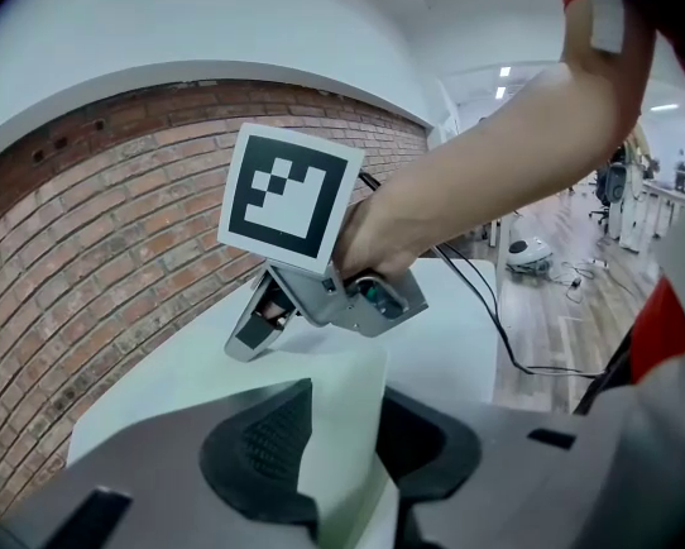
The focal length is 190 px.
Operator: At what distance from the camera does the spot at 362,187 appear (centimetres)? Reply in plain English.
Robot: 114.3 cm or so.
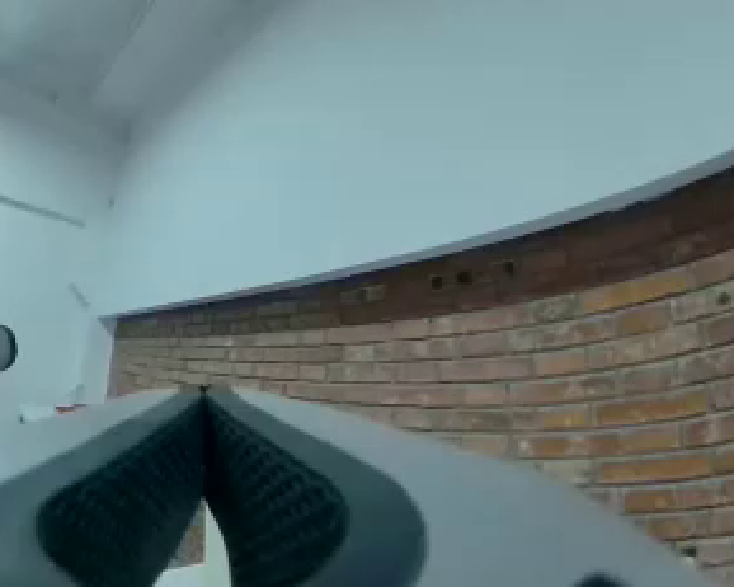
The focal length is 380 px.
Operator: At what distance from the camera does the spot at 458,49 appear (centimetres)? Reply in plain English.
Robot: 100.6 cm or so.
